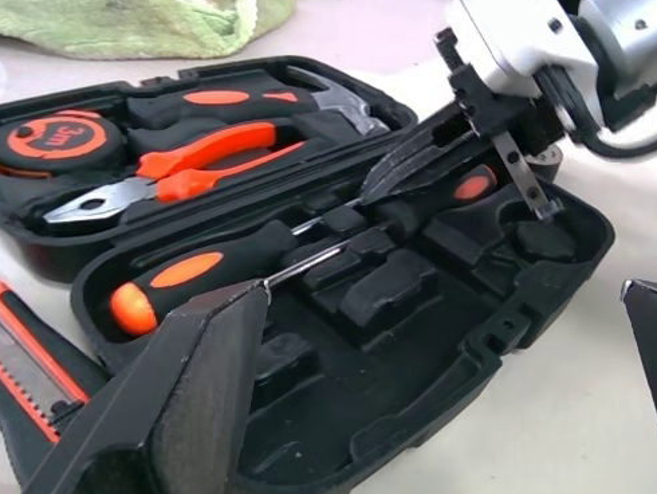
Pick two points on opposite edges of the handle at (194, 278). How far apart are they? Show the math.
True span: about 8.0 cm
Edges: (114, 319), (289, 231)
Span in pixels = sqrt((289 - 114)^2 + (319 - 231)^2) = 196 px
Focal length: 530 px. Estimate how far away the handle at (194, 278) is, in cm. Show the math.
Depth = focal length * true span / span in pixels = 530 * 8.0 / 196 = 21.6 cm
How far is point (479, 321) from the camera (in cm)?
23.6
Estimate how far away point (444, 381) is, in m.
0.196
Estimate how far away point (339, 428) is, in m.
0.188
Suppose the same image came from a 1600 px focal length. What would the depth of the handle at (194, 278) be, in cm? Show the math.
Depth = focal length * true span / span in pixels = 1600 * 8.0 / 196 = 65.3 cm
